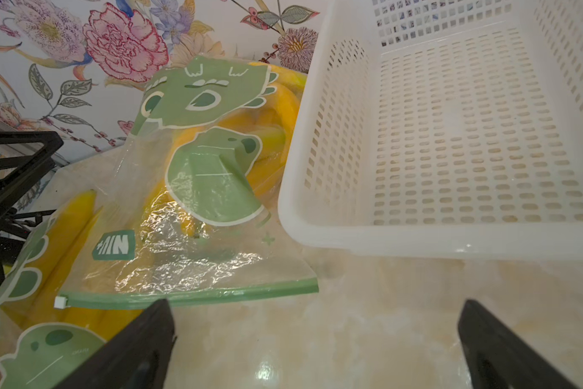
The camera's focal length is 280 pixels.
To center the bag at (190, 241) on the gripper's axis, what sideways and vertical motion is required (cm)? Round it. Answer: The sideways and vertical offset from the gripper's axis to the bag at (190, 241) is 12 centimetres left and 9 centimetres down.
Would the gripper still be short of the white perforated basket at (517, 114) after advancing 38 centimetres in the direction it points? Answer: No.
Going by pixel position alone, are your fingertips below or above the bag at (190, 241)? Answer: The fingertips appear below the bag at (190, 241) in the image.
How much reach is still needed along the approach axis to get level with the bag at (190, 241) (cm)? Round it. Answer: Approximately 13 centimetres.
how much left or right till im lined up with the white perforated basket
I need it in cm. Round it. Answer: 20 centimetres right to line up with the white perforated basket.
